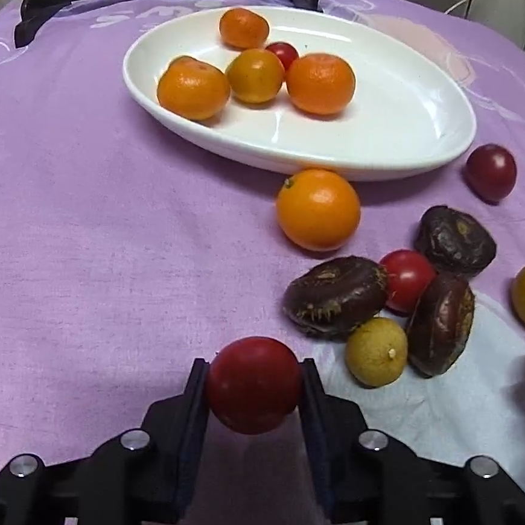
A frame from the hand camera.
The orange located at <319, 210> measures 3.8 cm across.
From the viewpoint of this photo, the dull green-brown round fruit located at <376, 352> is 13.0 cm away.
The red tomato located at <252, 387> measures 2.8 cm across.
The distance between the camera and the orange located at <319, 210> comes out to 15.4 cm.
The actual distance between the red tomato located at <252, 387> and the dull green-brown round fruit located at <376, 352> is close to 5.4 cm.
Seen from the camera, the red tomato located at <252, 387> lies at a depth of 10.1 cm.
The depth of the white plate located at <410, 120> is 24.3 cm.
